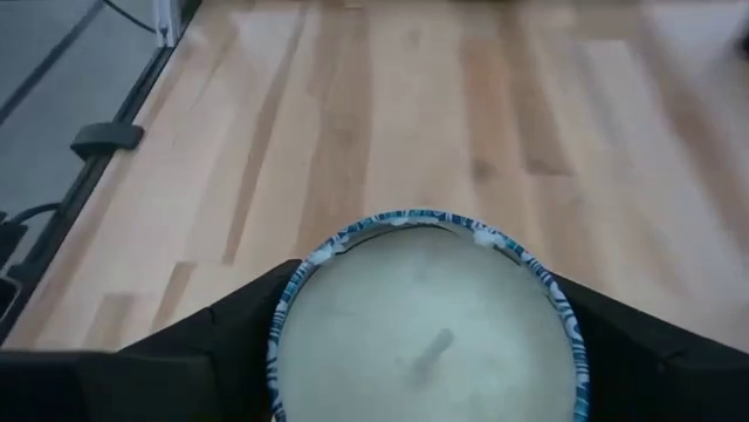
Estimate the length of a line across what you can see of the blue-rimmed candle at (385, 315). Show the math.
Physical span ≈ 5.8 cm
Opposite edges: (274, 315), (574, 315)
Span in pixels = 574 − 274 = 300 px
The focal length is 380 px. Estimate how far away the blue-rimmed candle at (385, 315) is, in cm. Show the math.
Depth = focal length × physical span / span in pixels = 380 × 5.8 / 300 = 7.3 cm
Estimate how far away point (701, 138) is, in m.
0.32
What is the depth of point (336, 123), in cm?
35.0
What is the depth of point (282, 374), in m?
0.07
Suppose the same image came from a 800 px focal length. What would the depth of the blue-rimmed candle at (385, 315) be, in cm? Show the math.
Depth = focal length × physical span / span in pixels = 800 × 5.8 / 300 = 15.5 cm
